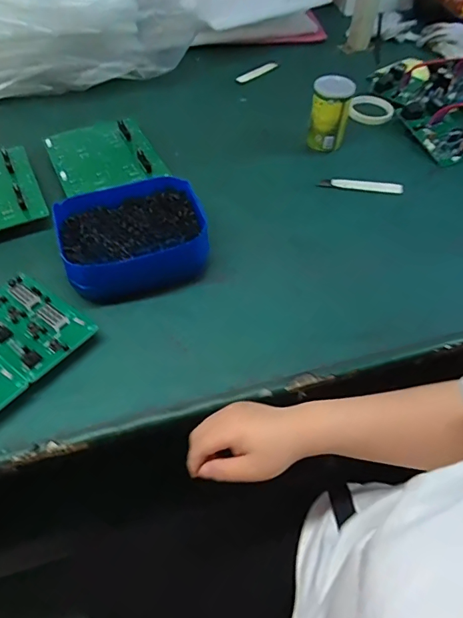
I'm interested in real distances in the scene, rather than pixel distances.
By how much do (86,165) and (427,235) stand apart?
55.7 cm

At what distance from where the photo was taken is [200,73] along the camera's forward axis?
101.7cm

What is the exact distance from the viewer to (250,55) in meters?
1.075

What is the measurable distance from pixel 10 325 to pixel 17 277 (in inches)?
3.33

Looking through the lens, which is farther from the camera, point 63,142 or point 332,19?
point 332,19

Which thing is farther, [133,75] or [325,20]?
[325,20]

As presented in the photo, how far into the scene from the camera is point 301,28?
45.33 inches

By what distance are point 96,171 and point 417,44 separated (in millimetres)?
949

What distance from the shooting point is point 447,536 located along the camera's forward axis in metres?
0.246

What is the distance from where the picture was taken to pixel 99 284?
22.03 inches

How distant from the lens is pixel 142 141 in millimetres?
783

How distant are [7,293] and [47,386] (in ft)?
0.493

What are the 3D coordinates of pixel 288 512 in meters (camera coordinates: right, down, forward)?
(0.111, 0.398, 0.872)

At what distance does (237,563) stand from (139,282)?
62.7 cm

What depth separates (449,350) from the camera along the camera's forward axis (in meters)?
0.584

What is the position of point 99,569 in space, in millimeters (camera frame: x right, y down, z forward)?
(-256, 506, 868)

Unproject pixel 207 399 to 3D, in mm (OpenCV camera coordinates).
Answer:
(-28, 105, 519)

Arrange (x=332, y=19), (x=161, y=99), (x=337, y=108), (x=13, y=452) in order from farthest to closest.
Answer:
(x=332, y=19) → (x=161, y=99) → (x=337, y=108) → (x=13, y=452)

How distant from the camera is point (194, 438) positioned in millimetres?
438

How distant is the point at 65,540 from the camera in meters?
0.857

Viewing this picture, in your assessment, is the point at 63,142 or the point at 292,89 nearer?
the point at 63,142

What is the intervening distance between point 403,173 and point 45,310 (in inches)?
25.00

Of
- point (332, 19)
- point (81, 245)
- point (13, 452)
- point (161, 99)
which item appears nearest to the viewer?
point (13, 452)
